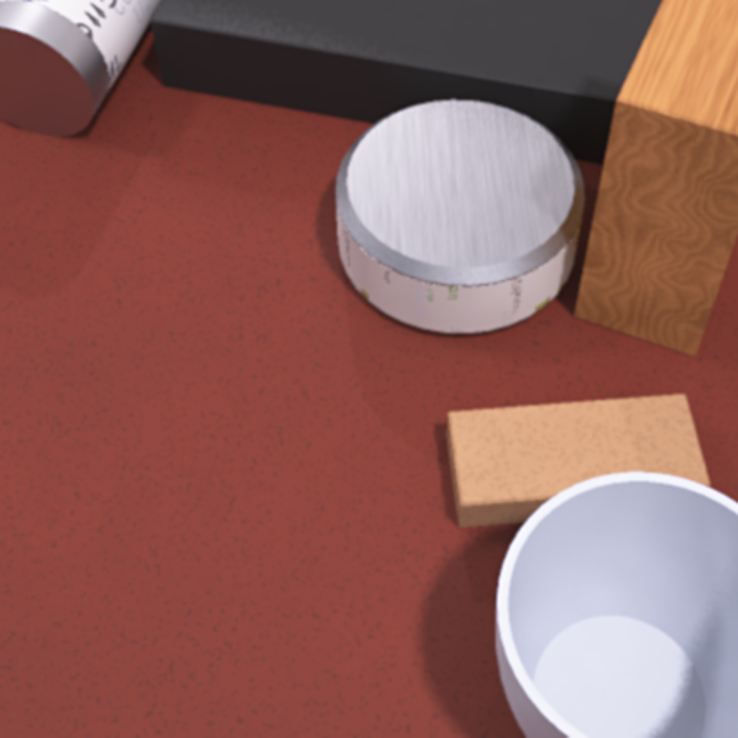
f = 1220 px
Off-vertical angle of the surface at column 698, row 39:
90°
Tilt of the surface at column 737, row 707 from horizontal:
73°
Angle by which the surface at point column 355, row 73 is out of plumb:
0°
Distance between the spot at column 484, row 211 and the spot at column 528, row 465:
8.8cm
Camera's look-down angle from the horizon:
56°
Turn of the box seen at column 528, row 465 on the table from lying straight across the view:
4°
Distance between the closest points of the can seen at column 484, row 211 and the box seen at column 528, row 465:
3.7cm
